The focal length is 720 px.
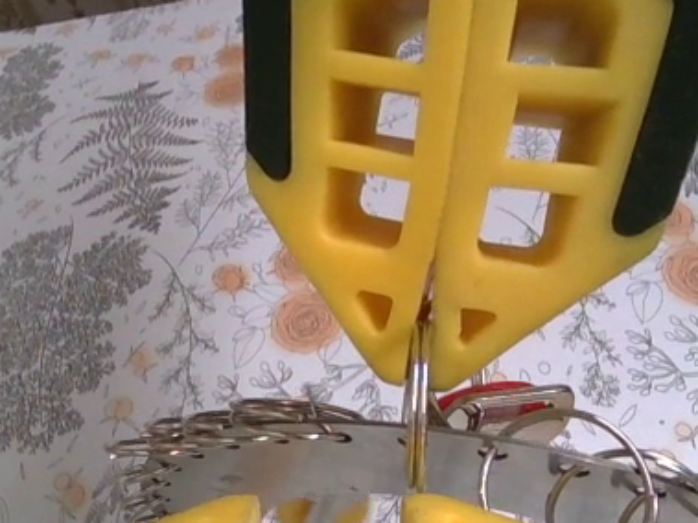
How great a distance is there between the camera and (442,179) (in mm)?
86

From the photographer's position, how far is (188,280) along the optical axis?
1.339ft

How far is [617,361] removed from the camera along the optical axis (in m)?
0.343

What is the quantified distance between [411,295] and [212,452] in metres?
0.044

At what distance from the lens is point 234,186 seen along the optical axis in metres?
0.453

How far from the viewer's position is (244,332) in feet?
1.249

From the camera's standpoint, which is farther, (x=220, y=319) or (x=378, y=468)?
(x=220, y=319)

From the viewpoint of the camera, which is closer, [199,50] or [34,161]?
[34,161]

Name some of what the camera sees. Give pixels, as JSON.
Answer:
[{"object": "keyring", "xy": [418, 415]}]

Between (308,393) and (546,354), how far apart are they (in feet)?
0.383

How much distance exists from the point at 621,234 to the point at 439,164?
0.89 inches

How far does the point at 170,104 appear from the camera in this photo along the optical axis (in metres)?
0.516

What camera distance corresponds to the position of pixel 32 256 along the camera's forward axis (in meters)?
0.437

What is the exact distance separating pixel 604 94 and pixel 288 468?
0.073 metres

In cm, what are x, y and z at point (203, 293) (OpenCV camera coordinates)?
(-8.2, 1.8, 40.1)

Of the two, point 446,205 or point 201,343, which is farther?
point 201,343

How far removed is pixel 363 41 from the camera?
3.52 inches

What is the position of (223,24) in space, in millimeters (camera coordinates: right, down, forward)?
(-101, -190, 572)
